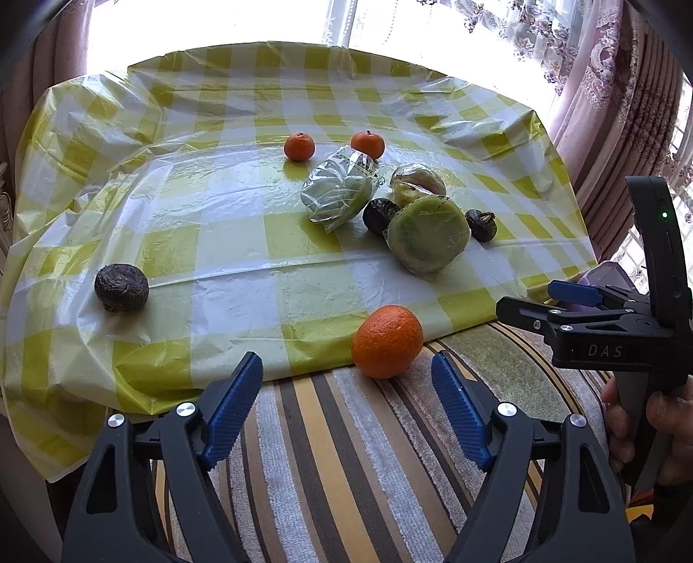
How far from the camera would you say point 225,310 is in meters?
0.157

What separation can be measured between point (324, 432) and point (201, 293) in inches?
4.65

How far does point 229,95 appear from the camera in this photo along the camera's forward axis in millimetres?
394

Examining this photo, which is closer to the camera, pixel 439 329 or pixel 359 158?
pixel 439 329

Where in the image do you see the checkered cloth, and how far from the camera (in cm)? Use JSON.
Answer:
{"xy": [208, 243], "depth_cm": 19.0}

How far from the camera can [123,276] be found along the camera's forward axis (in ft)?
0.415

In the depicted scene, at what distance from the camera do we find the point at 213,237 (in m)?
0.195

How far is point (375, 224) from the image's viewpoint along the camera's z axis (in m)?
0.210

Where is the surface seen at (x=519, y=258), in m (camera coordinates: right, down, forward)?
(0.194, -0.033, 0.256)

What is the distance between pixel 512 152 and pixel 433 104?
223 mm

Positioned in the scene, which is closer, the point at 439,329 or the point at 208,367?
the point at 208,367

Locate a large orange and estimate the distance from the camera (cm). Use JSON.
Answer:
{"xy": [386, 341], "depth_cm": 12.6}

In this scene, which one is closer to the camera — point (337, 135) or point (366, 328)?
point (366, 328)

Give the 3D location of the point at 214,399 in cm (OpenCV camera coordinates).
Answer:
(-4.5, 3.7, 7.6)

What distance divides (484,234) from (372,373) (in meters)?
0.199

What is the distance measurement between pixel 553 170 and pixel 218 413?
2.004ft

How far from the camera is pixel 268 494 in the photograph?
0.298ft

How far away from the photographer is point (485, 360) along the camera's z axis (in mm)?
154

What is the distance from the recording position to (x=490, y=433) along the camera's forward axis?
0.204 feet
